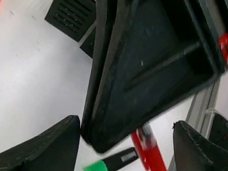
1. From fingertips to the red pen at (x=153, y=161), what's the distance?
That's about 1.2 inches.
